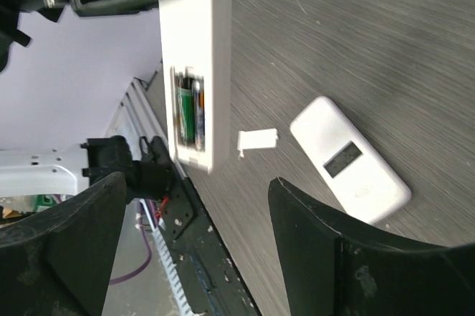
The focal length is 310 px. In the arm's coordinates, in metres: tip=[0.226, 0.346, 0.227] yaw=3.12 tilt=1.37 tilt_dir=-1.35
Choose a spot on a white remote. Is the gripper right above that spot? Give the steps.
White remote: at (371, 191)
Spot straight below the gripper: (377, 221)
Error right in the picture: about 0.007 m
Error up in the picture: about 0.023 m
Picture right, in the arm's axes = (cos(yaw), sin(yaw)) = (cos(3.12), sin(3.12)) = (-1.000, 0.022)
Picture up, in the arm's axes = (-sin(yaw), cos(yaw)) = (-0.022, -1.000)
Move = error right * picture right + error up * picture up = 0.007 * (-1.000, 0.022) + 0.023 * (-0.022, -1.000) = (-0.008, -0.023) m
Target = tip + move = (0.226, 0.346) + (-0.008, -0.023) = (0.218, 0.323) m
Length of the move = sqrt((-0.008)^2 + (-0.023)^2) = 0.024 m
Lined up (within 0.02 m)? 0.024 >= 0.02, so no
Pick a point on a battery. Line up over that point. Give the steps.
Battery: at (198, 83)
Spot straight below the gripper: (377, 221)
Error right in the picture: about 0.006 m (measured in the arm's xy plane; from this camera angle, the point appears left of the landing spot)
Error up in the picture: about 0.050 m
Picture right, in the arm's axes = (cos(yaw), sin(yaw)) = (cos(3.12), sin(3.12)) = (-1.000, 0.022)
Picture up, in the arm's axes = (-sin(yaw), cos(yaw)) = (-0.022, -1.000)
Move = error right * picture right + error up * picture up = 0.006 * (-1.000, 0.022) + 0.050 * (-0.022, -1.000) = (-0.007, -0.050) m
Target = tip + move = (0.226, 0.346) + (-0.007, -0.050) = (0.219, 0.296) m
Length of the move = sqrt((-0.007)^2 + (-0.050)^2) = 0.050 m
Lined up before the move (within 0.02 m)? 0.050 >= 0.02, so no
